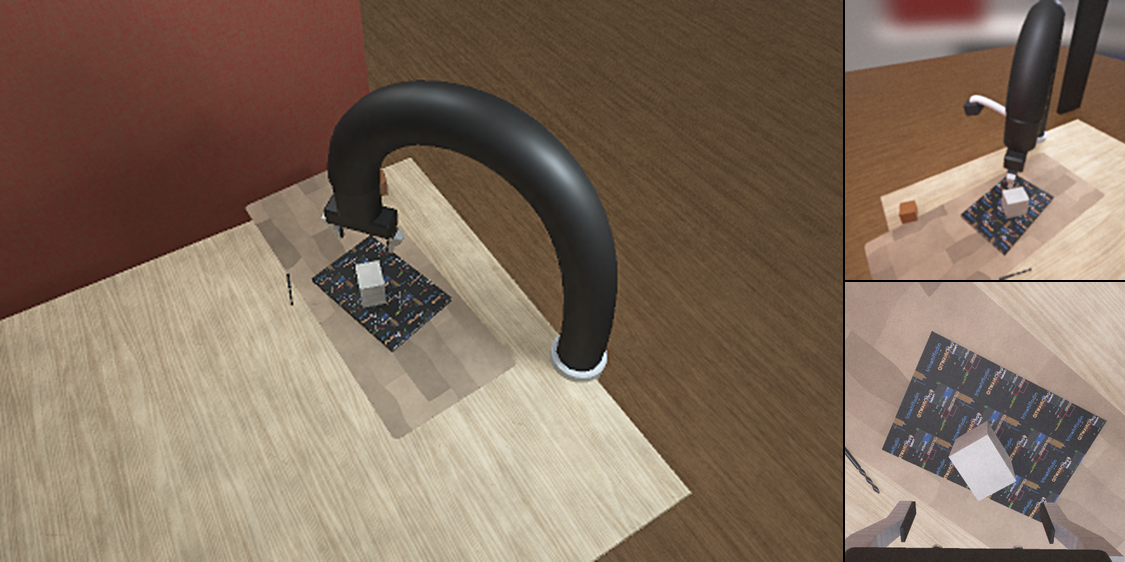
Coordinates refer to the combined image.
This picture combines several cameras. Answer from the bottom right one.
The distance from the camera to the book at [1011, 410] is 11 inches.
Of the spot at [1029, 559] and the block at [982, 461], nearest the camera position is the spot at [1029, 559].
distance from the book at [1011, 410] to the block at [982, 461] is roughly 3 inches
